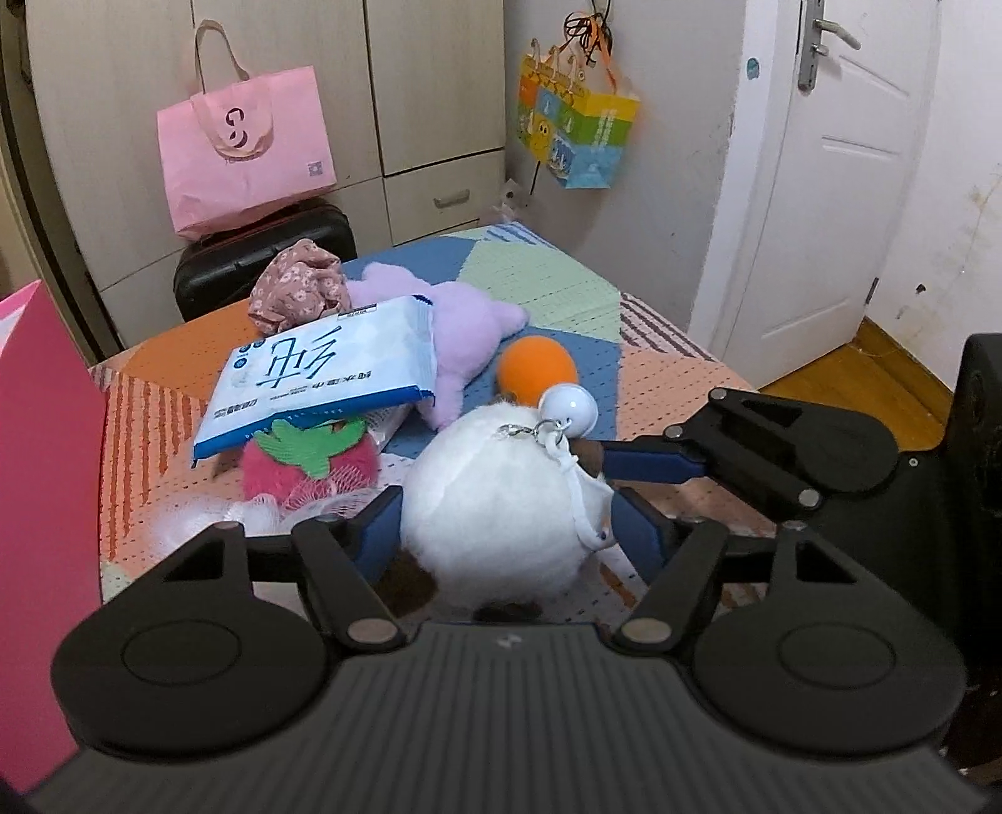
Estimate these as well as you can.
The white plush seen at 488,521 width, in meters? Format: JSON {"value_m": 0.052}
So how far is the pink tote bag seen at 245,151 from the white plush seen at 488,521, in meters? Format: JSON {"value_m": 0.827}
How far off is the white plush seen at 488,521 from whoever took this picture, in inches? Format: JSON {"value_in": 5.2}
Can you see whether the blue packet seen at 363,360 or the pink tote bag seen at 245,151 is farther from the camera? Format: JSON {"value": "pink tote bag"}
